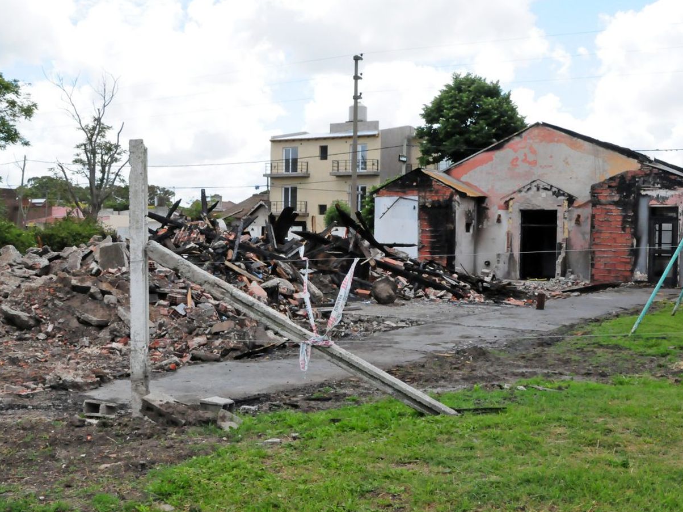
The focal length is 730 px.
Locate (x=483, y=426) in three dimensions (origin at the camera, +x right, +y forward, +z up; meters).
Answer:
(1.13, 5.86, -1.36)

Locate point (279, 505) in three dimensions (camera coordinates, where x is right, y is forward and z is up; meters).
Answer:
(-0.35, 4.21, -1.43)

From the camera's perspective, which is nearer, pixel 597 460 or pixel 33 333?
pixel 597 460

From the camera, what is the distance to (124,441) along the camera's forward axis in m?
5.59

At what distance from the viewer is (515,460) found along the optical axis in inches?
195

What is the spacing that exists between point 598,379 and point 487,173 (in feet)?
69.5

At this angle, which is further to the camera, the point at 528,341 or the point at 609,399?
the point at 528,341

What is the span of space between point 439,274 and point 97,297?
1056 cm

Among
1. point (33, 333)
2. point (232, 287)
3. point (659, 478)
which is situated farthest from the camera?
point (33, 333)

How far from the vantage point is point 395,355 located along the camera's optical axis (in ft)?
34.2

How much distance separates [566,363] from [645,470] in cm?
494

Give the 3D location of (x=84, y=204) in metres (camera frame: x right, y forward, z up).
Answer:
(-24.61, 70.12, 4.94)

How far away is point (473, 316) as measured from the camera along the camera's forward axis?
15753mm

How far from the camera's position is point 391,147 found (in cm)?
5748

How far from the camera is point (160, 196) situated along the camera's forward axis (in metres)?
79.2

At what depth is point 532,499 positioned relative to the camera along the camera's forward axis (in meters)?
4.25

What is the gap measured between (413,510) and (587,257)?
24.1m

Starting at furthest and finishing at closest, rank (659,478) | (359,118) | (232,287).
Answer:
(359,118)
(232,287)
(659,478)

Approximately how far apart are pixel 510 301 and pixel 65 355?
40.0 feet

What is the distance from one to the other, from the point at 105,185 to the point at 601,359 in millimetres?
43140

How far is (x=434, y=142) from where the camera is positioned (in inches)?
1814

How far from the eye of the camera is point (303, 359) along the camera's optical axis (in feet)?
20.9

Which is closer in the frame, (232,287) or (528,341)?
(232,287)
